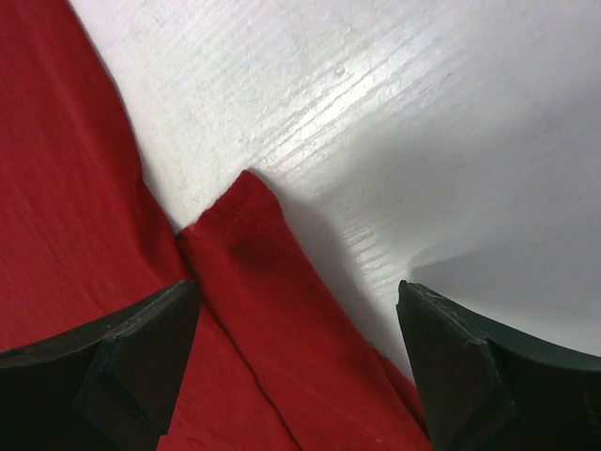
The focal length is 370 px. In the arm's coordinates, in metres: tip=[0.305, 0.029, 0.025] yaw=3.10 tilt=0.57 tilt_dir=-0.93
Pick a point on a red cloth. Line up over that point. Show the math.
Red cloth: pixel (285, 376)
Where the gripper would land: (309, 247)
Gap right in the picture ≈ -0.007 m
Gap up in the picture ≈ -0.070 m
Picture right, in the arm's axes = (cos(yaw), sin(yaw)) = (cos(3.10), sin(3.10)) = (-0.999, 0.042)
Picture up, in the arm's axes = (-sin(yaw), cos(yaw)) = (-0.042, -0.999)
Move = gap right × picture right + gap up × picture up = -0.007 × (-0.999, 0.042) + (-0.070) × (-0.042, -0.999) = (0.010, 0.070) m
Goal = tip + move = (0.305, 0.029) + (0.010, 0.070) = (0.315, 0.099) m
Distance to move = √(0.010² + 0.070²) = 0.071 m
Already lined up (within 0.02 m)? 0.071 ≥ 0.02, so no
